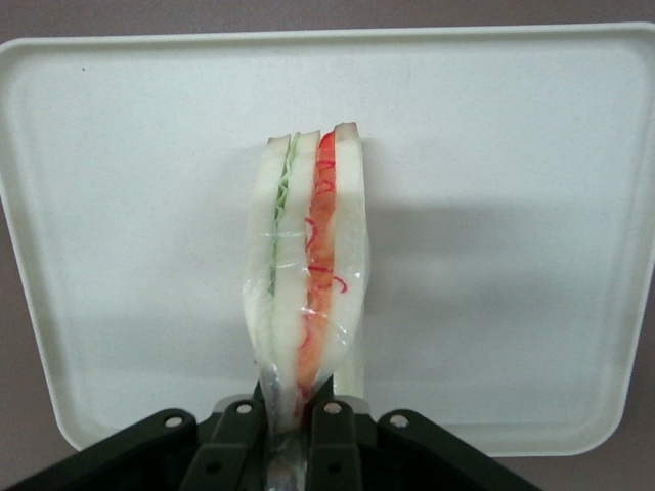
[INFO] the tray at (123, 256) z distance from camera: 24.6 centimetres
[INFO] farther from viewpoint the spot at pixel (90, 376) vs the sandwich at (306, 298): The spot at pixel (90, 376)
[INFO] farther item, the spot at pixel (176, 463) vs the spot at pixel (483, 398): The spot at pixel (483, 398)
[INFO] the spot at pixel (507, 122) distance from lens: 22.3 centimetres
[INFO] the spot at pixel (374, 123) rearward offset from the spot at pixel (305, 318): 7.8 centimetres
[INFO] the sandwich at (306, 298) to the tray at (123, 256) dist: 15.5 centimetres
